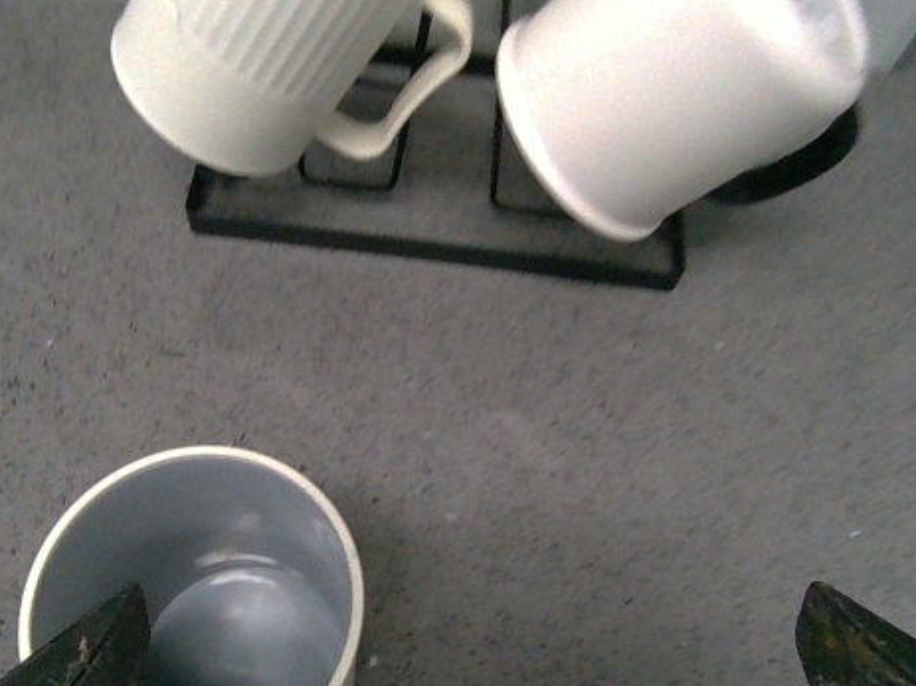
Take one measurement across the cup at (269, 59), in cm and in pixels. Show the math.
Actual span ~ 12.7 cm
Opposite edges: (113, 59), (467, 59)
Span in the image = 467 - 113 = 354 px
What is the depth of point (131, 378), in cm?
32.1
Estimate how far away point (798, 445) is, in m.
0.324
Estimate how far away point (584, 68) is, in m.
0.254
